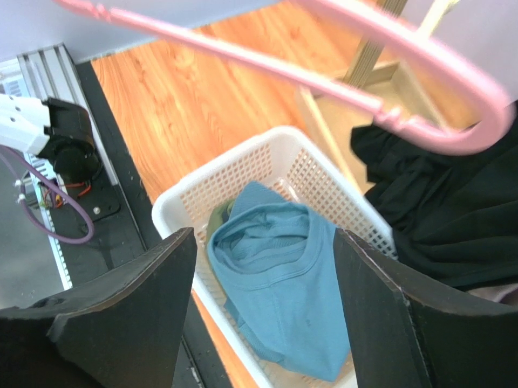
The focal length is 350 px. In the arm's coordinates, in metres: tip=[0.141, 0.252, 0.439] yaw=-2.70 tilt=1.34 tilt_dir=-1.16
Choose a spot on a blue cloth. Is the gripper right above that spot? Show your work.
Blue cloth: pixel (271, 257)
Spot straight below the gripper: (242, 317)
Gap right in the image ≈ 0.036 m
Gap up in the image ≈ 0.075 m
Image right, in the arm's axes = (cos(yaw), sin(yaw)) = (cos(-2.70), sin(-2.70)) = (-0.904, -0.427)
Image up, in the arm's axes = (-sin(yaw), cos(yaw)) = (0.427, -0.904)
Move = gap right × image right + gap up × image up = 0.036 × (-0.904, -0.427) + 0.075 × (0.427, -0.904) = (-0.001, -0.083) m
New position = tip + move = (0.141, 0.252) + (-0.001, -0.083) = (0.140, 0.169) m
Length of the move = √((-0.001)² + (-0.083)²) = 0.083 m
Lined up (within 0.02 m)? 0.083 ≥ 0.02, so no
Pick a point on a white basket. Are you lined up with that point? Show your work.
White basket: pixel (278, 159)
Spot straight below the gripper: (242, 317)
Gap right in the image ≈ 0.056 m
Gap up in the image ≈ 0.260 m
Image right, in the arm's axes = (cos(yaw), sin(yaw)) = (cos(-2.70), sin(-2.70)) = (-0.904, -0.427)
Image up, in the arm's axes = (-sin(yaw), cos(yaw)) = (0.427, -0.904)
Move = gap right × image right + gap up × image up = 0.056 × (-0.904, -0.427) + 0.260 × (0.427, -0.904) = (0.060, -0.259) m
New position = tip + move = (0.141, 0.252) + (0.060, -0.259) = (0.201, -0.007) m
Length of the move = √(0.060² + (-0.259)²) = 0.266 m
Lined up (within 0.02 m)? 0.266 ≥ 0.02, so no
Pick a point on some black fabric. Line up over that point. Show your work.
Black fabric: pixel (499, 214)
Spot straight below the gripper: (242, 317)
Gap right in the image ≈ 0.225 m
Gap up in the image ≈ 0.068 m
Image right, in the arm's axes = (cos(yaw), sin(yaw)) = (cos(-2.70), sin(-2.70)) = (-0.904, -0.427)
Image up, in the arm's axes = (-sin(yaw), cos(yaw)) = (0.427, -0.904)
Move = gap right × image right + gap up × image up = 0.225 × (-0.904, -0.427) + 0.068 × (0.427, -0.904) = (-0.174, -0.158) m
New position = tip + move = (0.141, 0.252) + (-0.174, -0.158) = (-0.033, 0.094) m
Length of the move = √((-0.174)² + (-0.158)²) = 0.235 m
Lined up before moving (within 0.02 m)? 0.235 ≥ 0.02, so no
